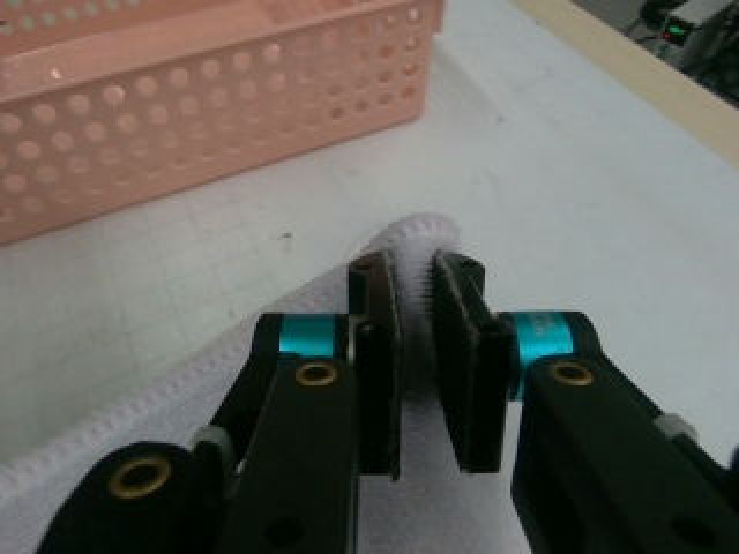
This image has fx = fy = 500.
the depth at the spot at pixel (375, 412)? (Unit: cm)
8.0 centimetres
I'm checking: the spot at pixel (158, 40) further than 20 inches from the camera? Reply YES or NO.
NO
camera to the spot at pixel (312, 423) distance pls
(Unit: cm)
6.0 centimetres
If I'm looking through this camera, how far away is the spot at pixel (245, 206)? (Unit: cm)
27.7 centimetres
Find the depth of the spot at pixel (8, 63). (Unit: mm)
363 millimetres
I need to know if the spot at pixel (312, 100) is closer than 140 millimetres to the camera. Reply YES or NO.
NO
